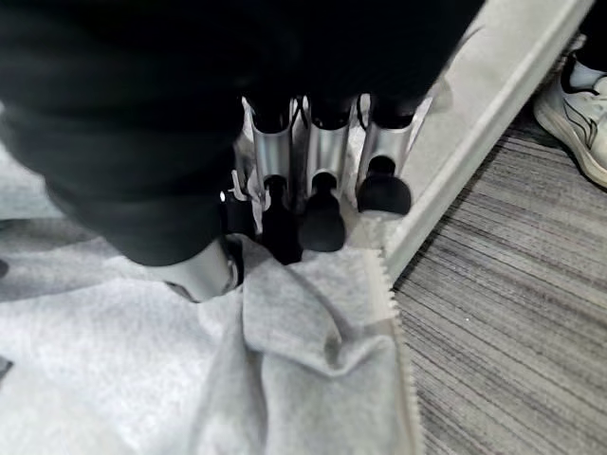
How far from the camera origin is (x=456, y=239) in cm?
45.2

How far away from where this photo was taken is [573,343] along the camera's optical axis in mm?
358

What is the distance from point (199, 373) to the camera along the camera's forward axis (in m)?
0.112

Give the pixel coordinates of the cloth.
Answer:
(303,380)

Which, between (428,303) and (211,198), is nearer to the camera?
(211,198)

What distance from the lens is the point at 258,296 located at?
0.115 metres

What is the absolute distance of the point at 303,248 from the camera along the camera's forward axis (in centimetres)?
11.9

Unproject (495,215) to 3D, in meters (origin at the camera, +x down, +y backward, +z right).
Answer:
(-0.041, -0.455, 0.313)

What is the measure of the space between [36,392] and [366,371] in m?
0.155

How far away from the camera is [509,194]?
46.5 centimetres

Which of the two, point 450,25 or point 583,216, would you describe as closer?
point 450,25

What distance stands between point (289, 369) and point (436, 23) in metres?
0.104

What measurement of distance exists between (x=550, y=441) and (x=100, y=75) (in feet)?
1.600

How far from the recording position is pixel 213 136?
0.062 meters

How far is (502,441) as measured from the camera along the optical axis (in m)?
0.336

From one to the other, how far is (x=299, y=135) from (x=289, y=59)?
0.262ft

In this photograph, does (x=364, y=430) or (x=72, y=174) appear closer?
(x=72, y=174)

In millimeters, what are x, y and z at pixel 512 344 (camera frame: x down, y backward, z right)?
(127, -373, 278)
